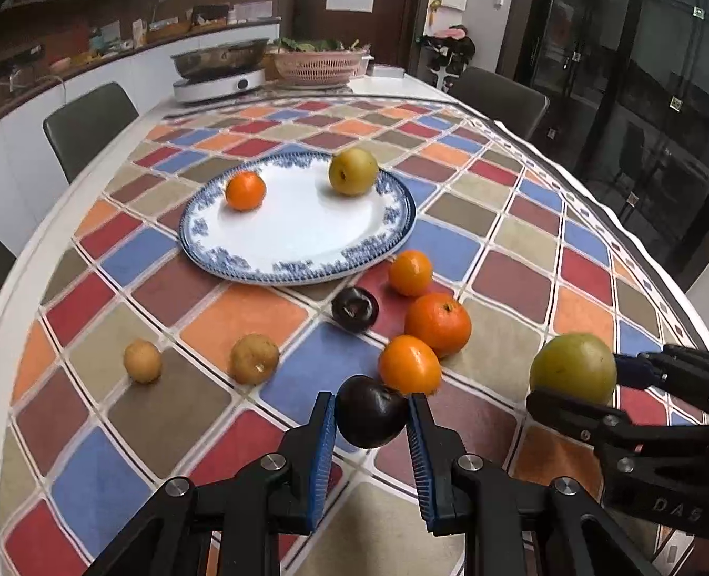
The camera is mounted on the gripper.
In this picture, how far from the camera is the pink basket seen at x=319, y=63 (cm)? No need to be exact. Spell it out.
Sixty-three centimetres.

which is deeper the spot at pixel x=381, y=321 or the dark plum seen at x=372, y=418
The spot at pixel x=381, y=321.

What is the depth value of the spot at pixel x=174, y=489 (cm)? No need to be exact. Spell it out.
Six centimetres.

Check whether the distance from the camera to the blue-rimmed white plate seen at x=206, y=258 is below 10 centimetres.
No.

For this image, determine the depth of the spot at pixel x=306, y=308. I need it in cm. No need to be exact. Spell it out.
Twenty-two centimetres.

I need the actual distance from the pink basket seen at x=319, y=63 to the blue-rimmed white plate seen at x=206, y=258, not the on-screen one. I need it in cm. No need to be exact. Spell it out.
Sixty-four centimetres.

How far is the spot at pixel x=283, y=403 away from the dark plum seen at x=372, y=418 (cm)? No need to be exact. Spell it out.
Eight centimetres.

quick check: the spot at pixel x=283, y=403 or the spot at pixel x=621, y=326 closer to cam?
The spot at pixel x=283, y=403.

